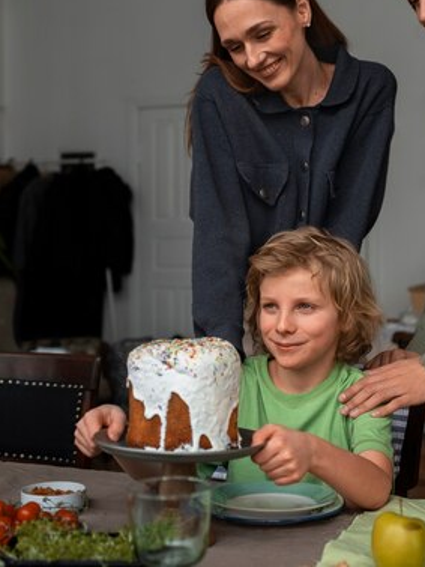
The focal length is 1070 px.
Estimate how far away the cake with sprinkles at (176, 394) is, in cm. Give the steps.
Endpoints: (128, 394), (240, 394)
True size ~ 15.6 cm
Size in the image = 240 - 128 = 112 px
Distance from the camera = focal length * true size / size in the image = 1070 * 15.6 / 112 = 149.0 cm
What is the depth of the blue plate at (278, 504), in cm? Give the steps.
Endpoints: (212, 503), (343, 503)
True size ~ 19.0 cm
Size in the image = 343 - 212 = 131 px
Distance from the camera = focal length * true size / size in the image = 1070 * 19.0 / 131 = 155.2 cm
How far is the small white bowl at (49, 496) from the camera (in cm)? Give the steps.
Endpoints: (19, 496), (87, 496)
True size ~ 9.9 cm
Size in the image = 87 - 19 = 68 px
Distance from the camera = focal length * true size / size in the image = 1070 * 9.9 / 68 = 155.8 cm
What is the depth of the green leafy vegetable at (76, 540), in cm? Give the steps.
Endpoints: (1, 552), (135, 555)
True size ~ 15.2 cm
Size in the image = sqrt((135 - 1)**2 + (555 - 552)**2) = 134 px
Distance from the camera = focal length * true size / size in the image = 1070 * 15.2 / 134 = 121.4 cm
